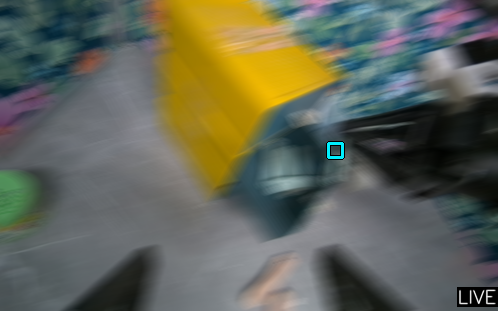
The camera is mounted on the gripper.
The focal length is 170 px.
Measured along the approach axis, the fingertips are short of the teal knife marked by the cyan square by 136 millimeters.
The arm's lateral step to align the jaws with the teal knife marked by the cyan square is 120 millimeters to the right.
